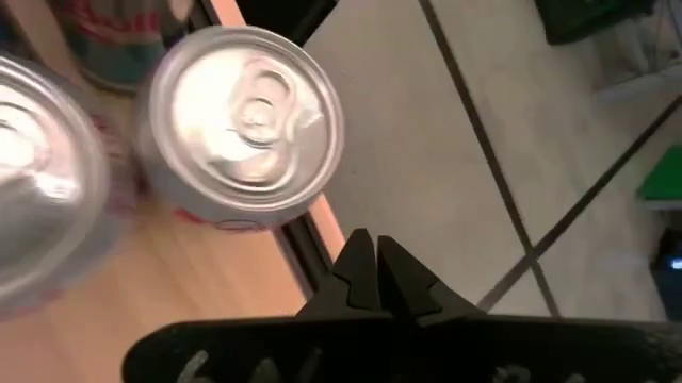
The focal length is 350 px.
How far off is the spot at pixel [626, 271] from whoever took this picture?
70 in
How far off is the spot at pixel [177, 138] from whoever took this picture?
5 in
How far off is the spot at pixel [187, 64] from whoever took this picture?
5 in
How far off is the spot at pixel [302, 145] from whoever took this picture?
6 in
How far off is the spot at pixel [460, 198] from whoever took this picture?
54 in
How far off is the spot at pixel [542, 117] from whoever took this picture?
67 in
